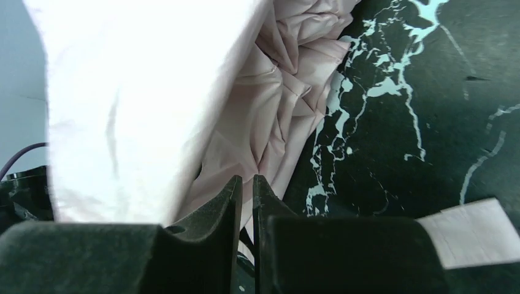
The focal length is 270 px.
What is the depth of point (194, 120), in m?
0.103
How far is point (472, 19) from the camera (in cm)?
13.0
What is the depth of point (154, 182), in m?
0.110
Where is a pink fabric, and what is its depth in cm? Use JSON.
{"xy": [150, 88], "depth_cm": 10.7}
